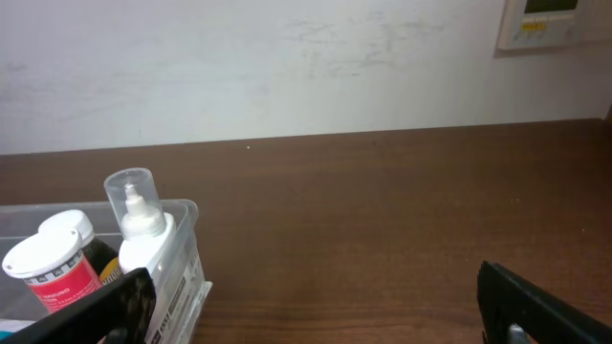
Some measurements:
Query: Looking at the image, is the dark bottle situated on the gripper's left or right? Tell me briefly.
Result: Relative to the gripper, the dark bottle is on the left.
